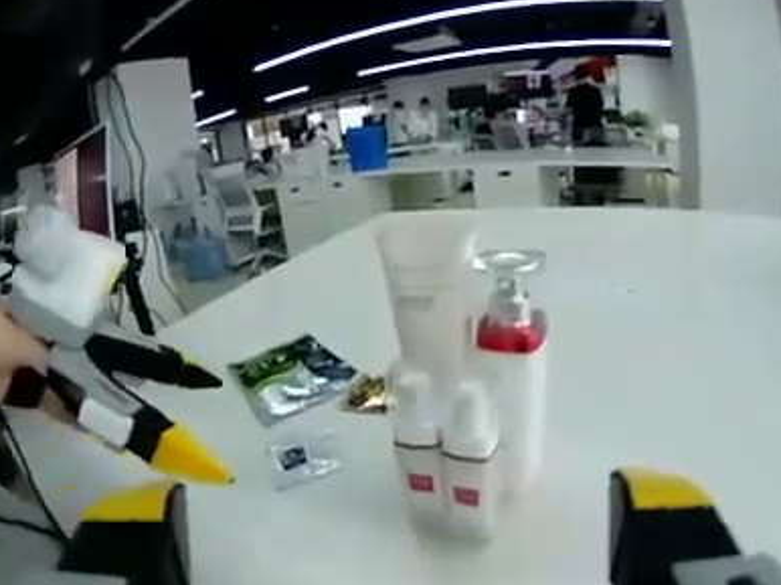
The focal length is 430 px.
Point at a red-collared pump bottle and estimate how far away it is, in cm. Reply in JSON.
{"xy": [510, 361], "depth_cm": 22.6}
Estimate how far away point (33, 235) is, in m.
0.17
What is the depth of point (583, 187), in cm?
287.7
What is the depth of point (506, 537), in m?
0.23
